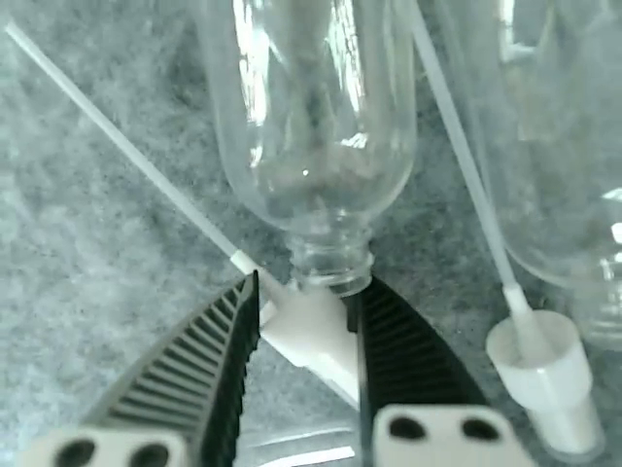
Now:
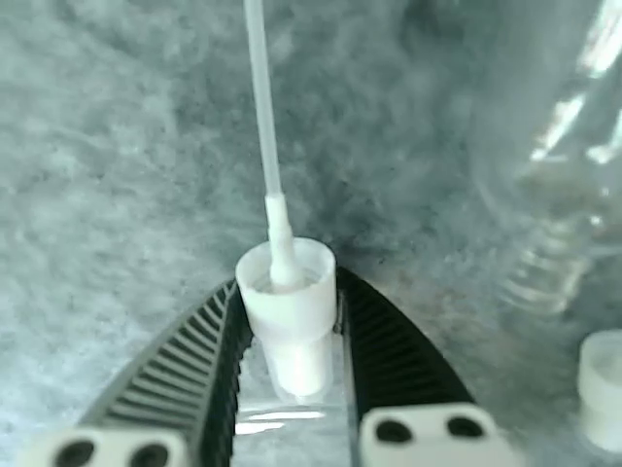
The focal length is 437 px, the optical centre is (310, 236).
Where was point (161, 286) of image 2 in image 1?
[71, 351]
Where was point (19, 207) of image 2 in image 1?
out of view
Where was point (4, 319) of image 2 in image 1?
out of view
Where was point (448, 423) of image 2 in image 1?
on the gripper
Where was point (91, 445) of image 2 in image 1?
on the gripper
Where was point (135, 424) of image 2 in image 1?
on the gripper
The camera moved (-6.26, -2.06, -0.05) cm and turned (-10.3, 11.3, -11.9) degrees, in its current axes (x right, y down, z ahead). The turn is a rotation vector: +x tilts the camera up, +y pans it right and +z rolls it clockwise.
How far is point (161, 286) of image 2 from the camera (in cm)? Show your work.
Same point in image 1: (71, 351)
Lens distortion: small
Without the rotation = (71, 351) rotated by (10.3, -11.3, 11.9) degrees = (-62, 214)
Shift in x = -62 − 161 = -223 px
Pixels from centre = -62 − 310 = -372 px
Depth = (focal length × move right − pixels from centre × move ahead) ÷ shift = (437 × (-6.26) − (-372) × (-0.05)) ÷ (-223) = (-2735.62 − 18.6) ÷ (-223) = -2754.22 ÷ (-223) = 12.4 cm
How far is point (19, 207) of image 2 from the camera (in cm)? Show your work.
Same point in image 1: out of view, so can't triangulate
Depth by eye ≈ 11.2 cm
